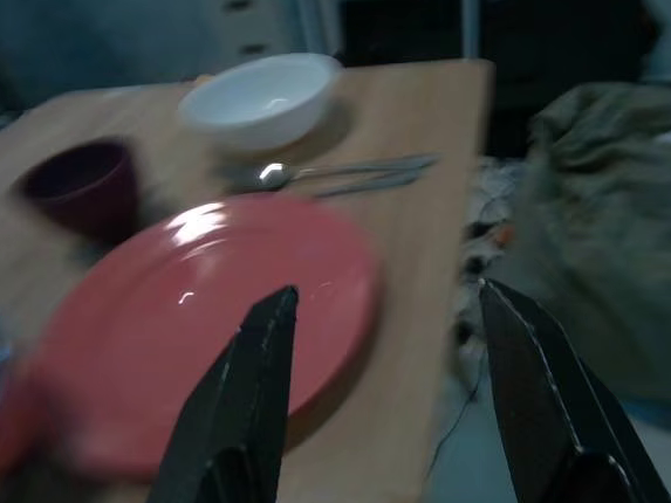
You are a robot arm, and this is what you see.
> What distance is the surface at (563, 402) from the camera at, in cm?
~7.1cm.
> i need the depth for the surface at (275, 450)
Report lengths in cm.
~8.2cm.
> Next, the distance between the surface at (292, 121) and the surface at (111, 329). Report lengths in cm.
~25.6cm.
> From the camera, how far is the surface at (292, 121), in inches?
~18.9in.
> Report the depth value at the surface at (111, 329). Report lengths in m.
~0.356m.
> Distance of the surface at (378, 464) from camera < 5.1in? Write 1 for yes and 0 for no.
0
